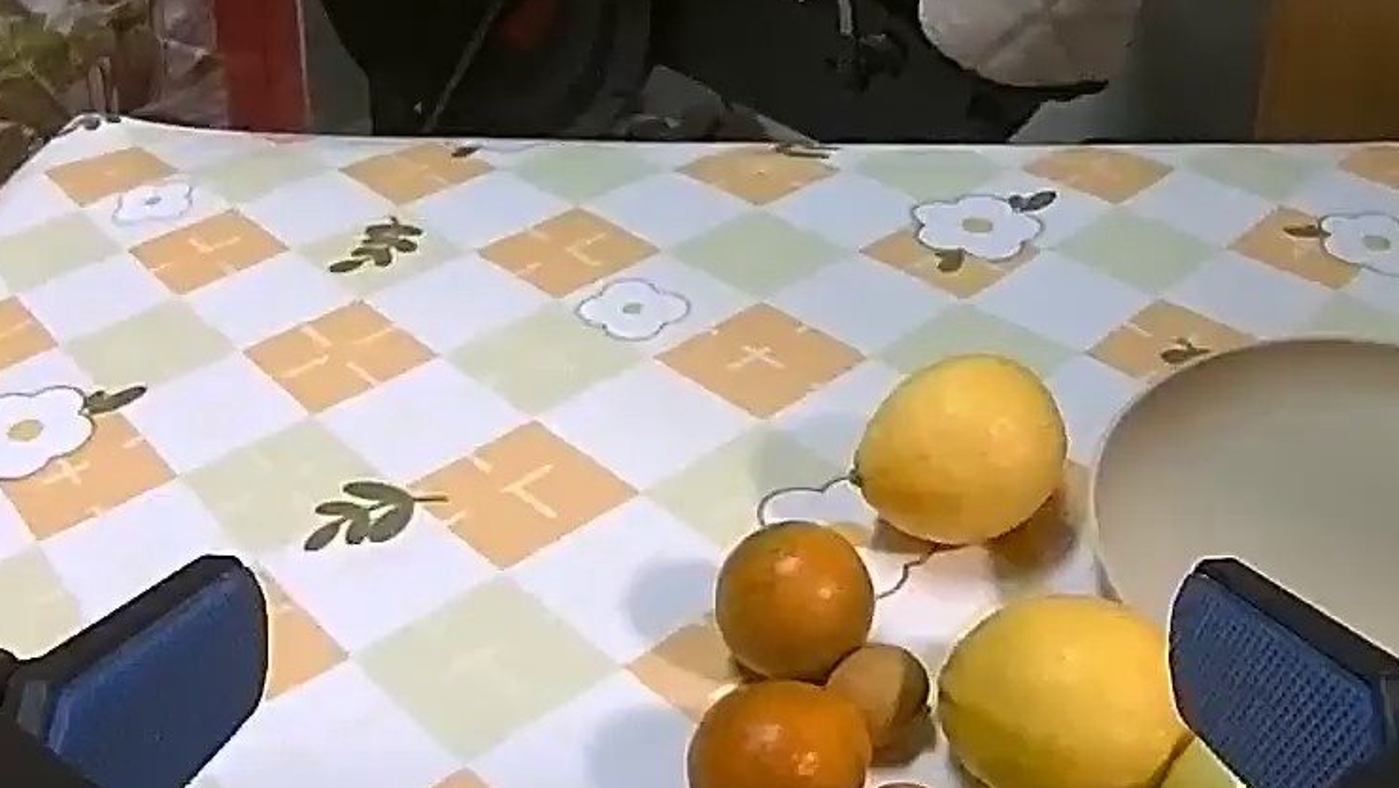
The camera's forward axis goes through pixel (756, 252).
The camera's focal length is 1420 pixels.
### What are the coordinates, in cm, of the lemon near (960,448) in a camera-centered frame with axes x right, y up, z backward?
(7.1, -6.0, -40.4)

